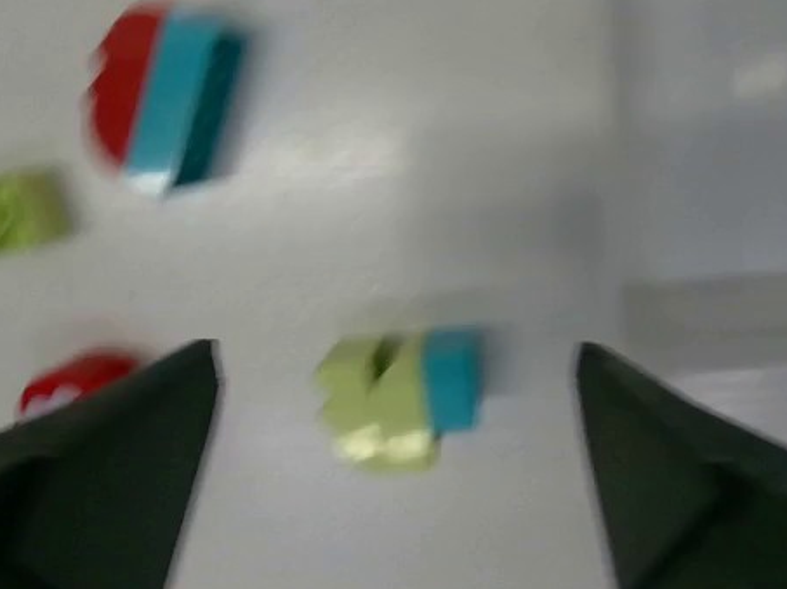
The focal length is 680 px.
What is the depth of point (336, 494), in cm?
30.6
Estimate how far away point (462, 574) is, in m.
0.308
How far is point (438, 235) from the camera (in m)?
0.275
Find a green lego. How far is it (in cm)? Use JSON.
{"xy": [14, 211], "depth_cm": 27.1}
